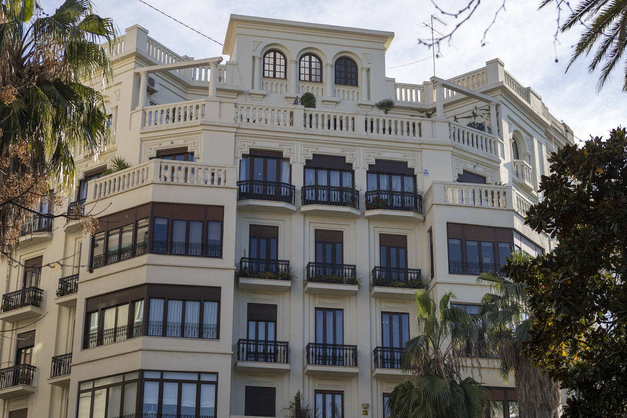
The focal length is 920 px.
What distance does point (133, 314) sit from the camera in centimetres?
3108

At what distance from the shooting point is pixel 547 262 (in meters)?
16.5

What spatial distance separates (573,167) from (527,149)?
83.4ft

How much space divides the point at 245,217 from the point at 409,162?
6936mm

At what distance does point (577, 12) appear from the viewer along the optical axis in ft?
49.9

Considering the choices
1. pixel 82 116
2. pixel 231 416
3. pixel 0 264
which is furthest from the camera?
pixel 0 264

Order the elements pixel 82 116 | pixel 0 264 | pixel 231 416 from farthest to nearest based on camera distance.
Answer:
pixel 0 264, pixel 231 416, pixel 82 116

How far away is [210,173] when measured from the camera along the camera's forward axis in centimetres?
3281

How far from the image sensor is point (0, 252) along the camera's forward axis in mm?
18217

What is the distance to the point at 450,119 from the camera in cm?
3937

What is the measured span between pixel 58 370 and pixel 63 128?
48.7ft

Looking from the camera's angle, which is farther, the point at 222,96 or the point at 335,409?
the point at 222,96

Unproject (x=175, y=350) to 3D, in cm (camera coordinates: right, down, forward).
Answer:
(-456, 465, 3024)

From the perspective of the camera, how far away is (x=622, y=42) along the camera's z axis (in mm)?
15073

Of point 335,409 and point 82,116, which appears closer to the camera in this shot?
point 82,116

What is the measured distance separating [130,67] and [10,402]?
1367 cm

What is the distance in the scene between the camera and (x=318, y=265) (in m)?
33.4

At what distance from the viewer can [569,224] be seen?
1607cm

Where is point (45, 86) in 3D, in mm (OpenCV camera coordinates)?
(-6004, -2753, 20616)

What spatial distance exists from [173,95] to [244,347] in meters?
11.8

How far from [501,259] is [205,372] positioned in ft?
38.2

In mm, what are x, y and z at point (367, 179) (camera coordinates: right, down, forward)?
(2088, -1135, 35477)
